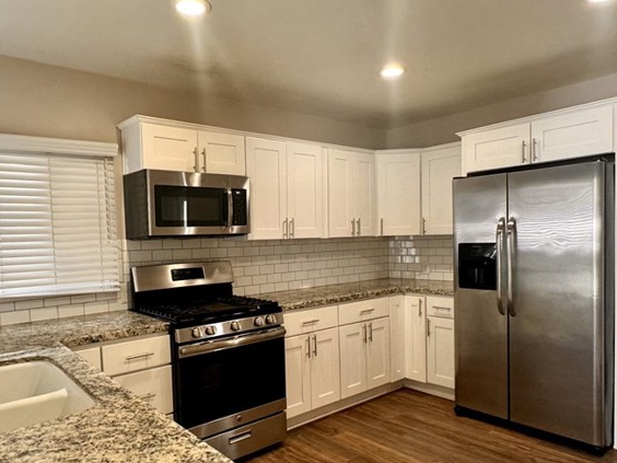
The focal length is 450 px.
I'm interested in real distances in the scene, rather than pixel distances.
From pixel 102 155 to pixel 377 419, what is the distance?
276 centimetres

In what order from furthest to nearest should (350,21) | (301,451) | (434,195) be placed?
(434,195)
(301,451)
(350,21)

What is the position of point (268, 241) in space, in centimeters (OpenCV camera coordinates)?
(-35, 9, 377)

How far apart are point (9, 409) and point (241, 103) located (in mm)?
2855

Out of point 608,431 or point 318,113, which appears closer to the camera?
point 608,431

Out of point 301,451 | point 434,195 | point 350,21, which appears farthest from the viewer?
point 434,195

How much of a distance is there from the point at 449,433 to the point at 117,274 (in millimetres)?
2543

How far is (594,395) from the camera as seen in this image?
9.55ft

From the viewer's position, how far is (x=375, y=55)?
2.88 metres

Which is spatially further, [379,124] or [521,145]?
[379,124]

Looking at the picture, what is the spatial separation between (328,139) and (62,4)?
104 inches

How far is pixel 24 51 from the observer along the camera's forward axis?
250cm

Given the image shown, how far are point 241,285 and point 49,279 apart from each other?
1.43 m

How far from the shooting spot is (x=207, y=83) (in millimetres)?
3207

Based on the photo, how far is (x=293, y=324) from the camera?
125 inches

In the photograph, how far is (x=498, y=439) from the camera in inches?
122

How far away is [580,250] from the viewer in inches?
117

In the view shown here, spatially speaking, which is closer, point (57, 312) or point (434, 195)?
point (57, 312)

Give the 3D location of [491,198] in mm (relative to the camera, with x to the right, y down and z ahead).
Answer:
(1263, -218, 3315)

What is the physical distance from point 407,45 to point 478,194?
47.4 inches

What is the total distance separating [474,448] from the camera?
9.72 feet

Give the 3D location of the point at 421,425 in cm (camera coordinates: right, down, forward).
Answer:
(82, 144, 333)

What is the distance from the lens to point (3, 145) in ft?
7.99
